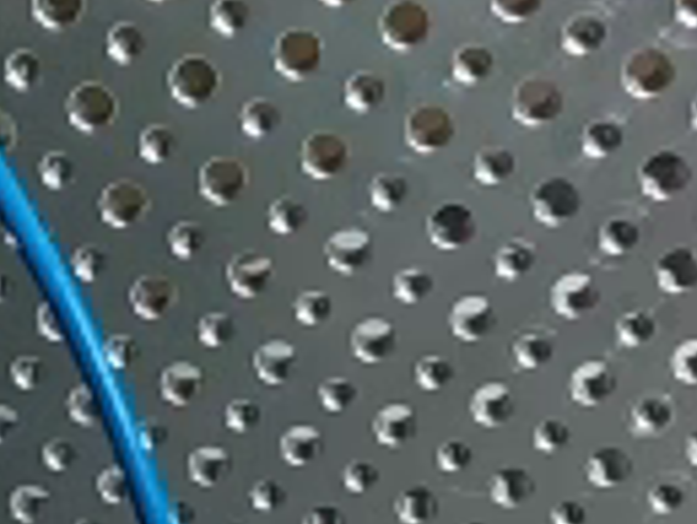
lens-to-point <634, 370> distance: 33.0 cm.
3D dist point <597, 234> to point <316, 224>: 5.4 cm.
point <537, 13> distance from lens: 30.1 cm.
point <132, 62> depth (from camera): 30.3 cm.
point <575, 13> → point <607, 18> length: 0.6 cm.
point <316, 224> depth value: 31.6 cm.
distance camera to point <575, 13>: 30.1 cm.
